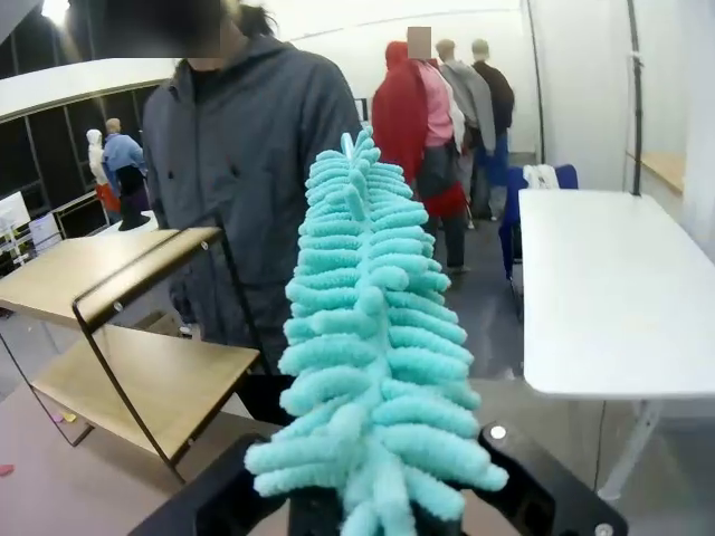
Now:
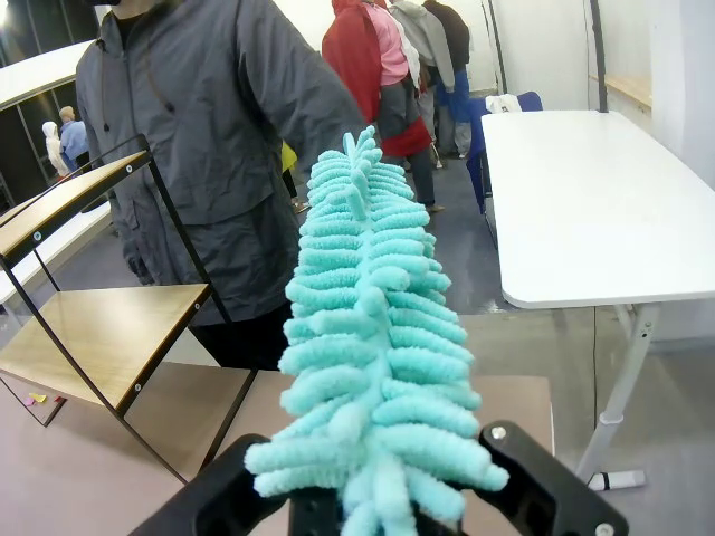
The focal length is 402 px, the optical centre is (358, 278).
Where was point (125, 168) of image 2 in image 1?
[201, 244]
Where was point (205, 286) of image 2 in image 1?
[257, 353]
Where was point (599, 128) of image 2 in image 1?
[630, 212]
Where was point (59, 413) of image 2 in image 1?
[89, 437]
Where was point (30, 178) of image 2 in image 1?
[68, 181]
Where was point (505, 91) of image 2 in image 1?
[543, 159]
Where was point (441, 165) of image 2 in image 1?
[473, 226]
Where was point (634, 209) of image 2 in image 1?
[653, 305]
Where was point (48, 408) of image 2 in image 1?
[77, 429]
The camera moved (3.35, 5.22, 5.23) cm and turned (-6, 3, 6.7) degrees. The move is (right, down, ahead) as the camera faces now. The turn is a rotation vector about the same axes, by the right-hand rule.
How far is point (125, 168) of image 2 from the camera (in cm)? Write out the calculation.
Match in image 1: (201, 244)
Lens distortion: too large to triangulate
Depth by eye ~ 34.2 cm
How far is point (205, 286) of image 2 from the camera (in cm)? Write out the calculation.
Match in image 1: (257, 353)
Lens distortion: too large to triangulate
Depth by eye ~ 46.8 cm
